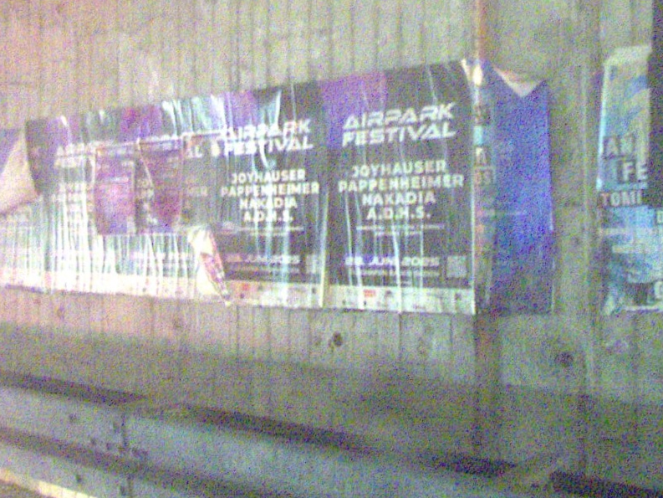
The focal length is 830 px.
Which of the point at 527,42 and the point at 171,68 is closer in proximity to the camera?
the point at 527,42

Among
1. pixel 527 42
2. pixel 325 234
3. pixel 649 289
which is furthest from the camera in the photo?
pixel 325 234

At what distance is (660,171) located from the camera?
2.47 metres

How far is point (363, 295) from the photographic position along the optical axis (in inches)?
120

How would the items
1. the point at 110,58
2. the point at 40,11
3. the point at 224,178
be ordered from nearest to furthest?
the point at 224,178 → the point at 110,58 → the point at 40,11

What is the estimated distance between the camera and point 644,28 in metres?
2.52

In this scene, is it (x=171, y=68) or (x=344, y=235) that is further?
(x=171, y=68)

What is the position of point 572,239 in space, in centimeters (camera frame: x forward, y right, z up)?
(268, 74, 3)

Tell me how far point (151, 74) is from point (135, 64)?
4.5 inches

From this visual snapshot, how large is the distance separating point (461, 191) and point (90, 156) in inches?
74.5

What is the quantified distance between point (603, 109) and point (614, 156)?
149mm

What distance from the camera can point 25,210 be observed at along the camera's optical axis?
13.6 feet

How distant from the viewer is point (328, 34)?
122 inches

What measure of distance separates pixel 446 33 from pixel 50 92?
84.5 inches

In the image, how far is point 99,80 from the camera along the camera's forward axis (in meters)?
3.84

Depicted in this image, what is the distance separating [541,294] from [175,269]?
1586 millimetres

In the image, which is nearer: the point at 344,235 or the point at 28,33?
the point at 344,235

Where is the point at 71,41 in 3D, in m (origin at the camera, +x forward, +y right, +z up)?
(3.96, -1.28, 0.99)

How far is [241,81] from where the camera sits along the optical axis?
11.0 ft

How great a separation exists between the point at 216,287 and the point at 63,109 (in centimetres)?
136

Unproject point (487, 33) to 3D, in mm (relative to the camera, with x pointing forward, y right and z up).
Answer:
(2786, 509, 692)

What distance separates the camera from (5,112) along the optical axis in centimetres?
429

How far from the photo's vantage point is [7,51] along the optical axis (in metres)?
4.24
